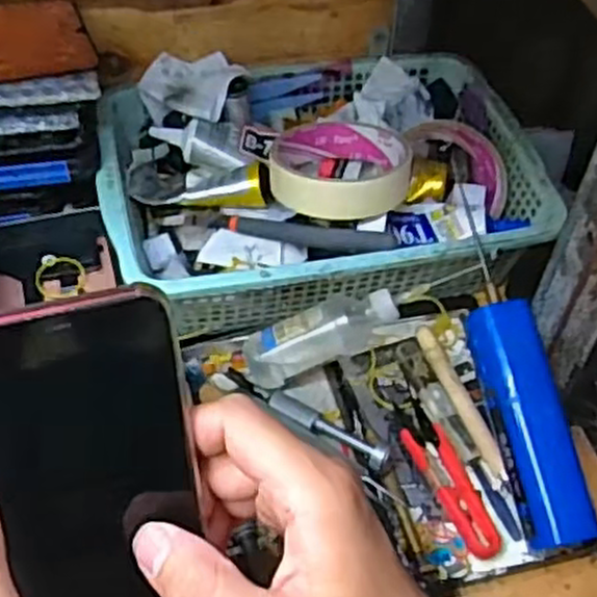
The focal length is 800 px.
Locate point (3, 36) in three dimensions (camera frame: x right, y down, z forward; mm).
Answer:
(-168, -148, 467)

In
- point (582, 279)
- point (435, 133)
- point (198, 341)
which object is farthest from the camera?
point (435, 133)

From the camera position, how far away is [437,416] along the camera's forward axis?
457 millimetres

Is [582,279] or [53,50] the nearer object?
[582,279]

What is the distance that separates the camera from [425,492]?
433 mm

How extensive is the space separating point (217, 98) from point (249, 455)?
0.308 m

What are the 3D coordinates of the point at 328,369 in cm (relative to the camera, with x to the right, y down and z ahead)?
(1.8, 4.4, 48.7)

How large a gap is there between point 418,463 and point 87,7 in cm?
34.0

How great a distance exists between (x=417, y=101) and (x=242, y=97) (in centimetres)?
13.1

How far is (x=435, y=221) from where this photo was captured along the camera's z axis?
50.1 centimetres

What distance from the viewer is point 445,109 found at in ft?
1.934

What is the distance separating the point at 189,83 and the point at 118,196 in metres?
0.106

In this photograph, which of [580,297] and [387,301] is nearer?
[580,297]

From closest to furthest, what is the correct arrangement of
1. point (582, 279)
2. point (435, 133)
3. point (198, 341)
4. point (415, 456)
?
point (582, 279), point (415, 456), point (198, 341), point (435, 133)

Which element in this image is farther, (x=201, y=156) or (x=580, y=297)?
(x=201, y=156)

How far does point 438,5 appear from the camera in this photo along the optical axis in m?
0.560

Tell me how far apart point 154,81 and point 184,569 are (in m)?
0.364

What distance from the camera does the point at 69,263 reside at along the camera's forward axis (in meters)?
0.472

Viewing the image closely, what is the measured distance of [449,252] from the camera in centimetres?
46.1

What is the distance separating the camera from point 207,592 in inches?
10.06

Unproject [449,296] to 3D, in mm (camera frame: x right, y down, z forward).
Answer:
(99, -1, 519)

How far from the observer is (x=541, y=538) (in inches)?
15.50

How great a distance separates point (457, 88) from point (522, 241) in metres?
0.165
